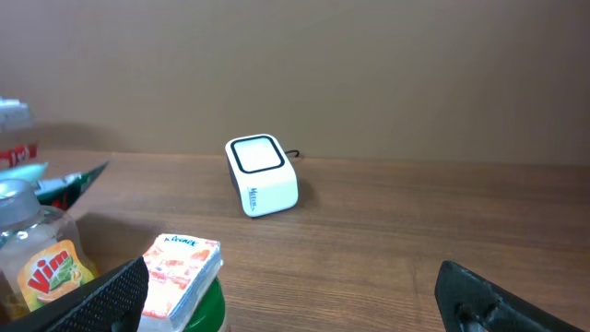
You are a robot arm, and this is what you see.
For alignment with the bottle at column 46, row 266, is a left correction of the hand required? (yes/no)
Yes

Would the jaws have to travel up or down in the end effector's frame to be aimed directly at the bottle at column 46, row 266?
down

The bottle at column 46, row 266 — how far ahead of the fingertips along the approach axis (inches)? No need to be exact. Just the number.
4

